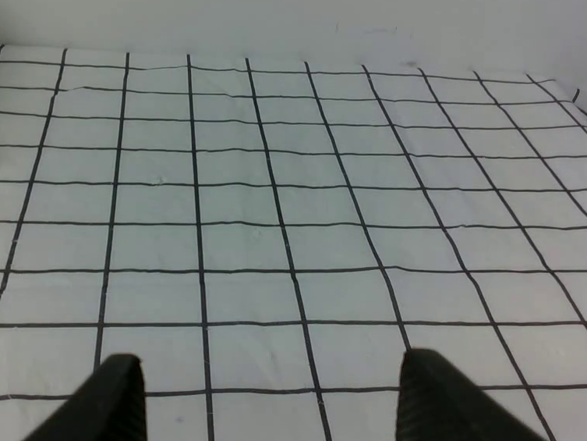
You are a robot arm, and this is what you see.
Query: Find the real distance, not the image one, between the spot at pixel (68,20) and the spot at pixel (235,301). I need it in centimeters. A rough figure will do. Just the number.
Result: 32
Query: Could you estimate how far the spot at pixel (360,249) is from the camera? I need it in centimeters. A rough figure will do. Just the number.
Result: 40
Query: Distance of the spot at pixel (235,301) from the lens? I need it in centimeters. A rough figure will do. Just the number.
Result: 35
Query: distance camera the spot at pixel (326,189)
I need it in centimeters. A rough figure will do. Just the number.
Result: 44
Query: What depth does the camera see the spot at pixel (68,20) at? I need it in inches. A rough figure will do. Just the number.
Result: 22
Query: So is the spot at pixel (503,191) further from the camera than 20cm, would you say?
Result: yes
